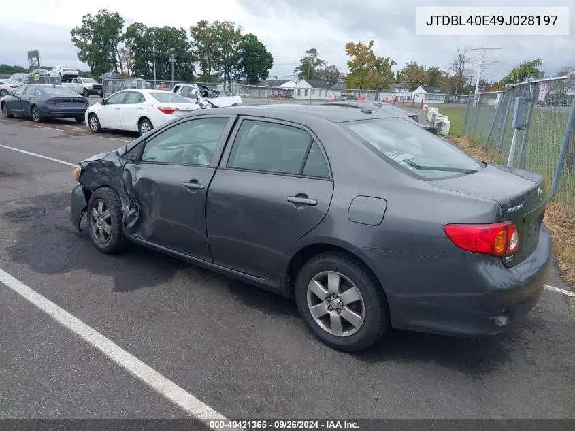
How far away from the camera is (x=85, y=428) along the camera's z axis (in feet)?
8.05

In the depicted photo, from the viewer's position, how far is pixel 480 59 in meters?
24.0

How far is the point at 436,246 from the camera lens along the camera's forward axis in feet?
8.79

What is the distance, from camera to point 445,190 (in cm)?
282

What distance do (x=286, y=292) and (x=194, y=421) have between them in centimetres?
119

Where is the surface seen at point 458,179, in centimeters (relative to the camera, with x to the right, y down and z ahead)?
(114, -24, 309)

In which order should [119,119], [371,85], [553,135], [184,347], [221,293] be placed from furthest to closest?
1. [371,85]
2. [119,119]
3. [553,135]
4. [221,293]
5. [184,347]

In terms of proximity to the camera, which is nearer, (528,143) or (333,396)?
(333,396)

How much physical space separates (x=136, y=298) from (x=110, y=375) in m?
1.10

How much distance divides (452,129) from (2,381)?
2188 centimetres

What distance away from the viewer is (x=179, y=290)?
4.12 m

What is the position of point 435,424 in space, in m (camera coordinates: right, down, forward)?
(0.81, 1.14, 2.54)

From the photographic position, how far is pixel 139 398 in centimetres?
269

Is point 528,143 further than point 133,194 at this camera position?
Yes

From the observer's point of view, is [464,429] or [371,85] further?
[371,85]

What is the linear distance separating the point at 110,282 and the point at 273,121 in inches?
83.0

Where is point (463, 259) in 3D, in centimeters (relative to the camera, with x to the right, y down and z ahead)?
(99, 25, 262)

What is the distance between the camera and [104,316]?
362 cm

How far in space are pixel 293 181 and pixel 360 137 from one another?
22.4 inches

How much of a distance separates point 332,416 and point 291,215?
130 centimetres

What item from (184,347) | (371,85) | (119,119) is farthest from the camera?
(371,85)

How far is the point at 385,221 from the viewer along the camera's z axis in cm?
283

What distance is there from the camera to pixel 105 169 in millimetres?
4680
